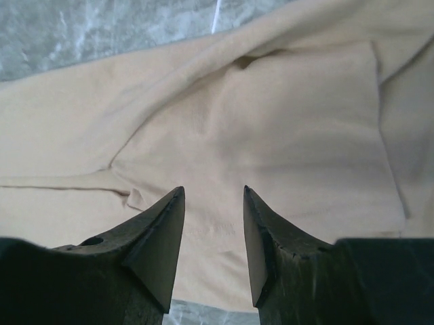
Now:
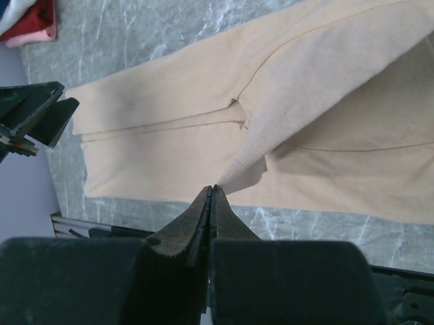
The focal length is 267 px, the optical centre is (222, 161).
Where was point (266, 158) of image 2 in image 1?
hidden
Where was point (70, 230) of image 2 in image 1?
out of view
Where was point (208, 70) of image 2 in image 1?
[70, 116]
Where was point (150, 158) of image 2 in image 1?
[5, 220]
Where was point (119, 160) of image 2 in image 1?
out of view
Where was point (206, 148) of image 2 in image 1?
[81, 220]
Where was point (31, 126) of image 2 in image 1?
moved
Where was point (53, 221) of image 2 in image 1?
out of view
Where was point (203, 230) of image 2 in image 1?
on the gripper
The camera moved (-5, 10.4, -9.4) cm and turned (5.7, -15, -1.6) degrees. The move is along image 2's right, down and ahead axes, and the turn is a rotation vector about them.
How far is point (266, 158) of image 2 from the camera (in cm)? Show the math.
Match in image 1: hidden, so can't triangulate
Estimated depth ≈ 34.1 cm
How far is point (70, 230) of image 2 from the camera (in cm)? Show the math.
Match in image 1: out of view, so can't triangulate
Estimated depth ≈ 67.3 cm
